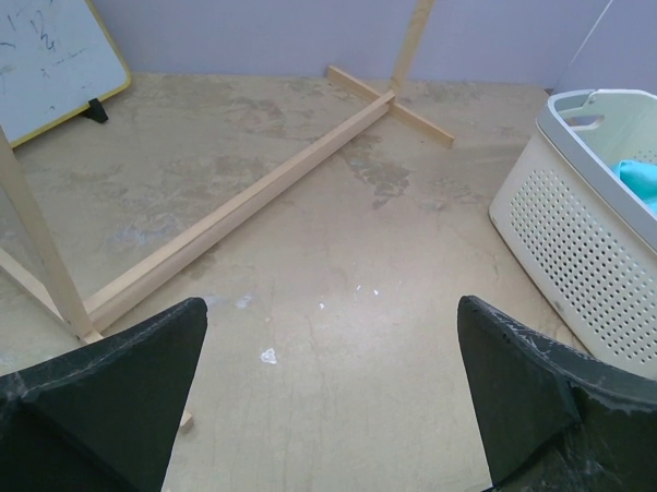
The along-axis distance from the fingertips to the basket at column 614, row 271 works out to 20.1 cm.
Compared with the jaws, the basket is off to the right.
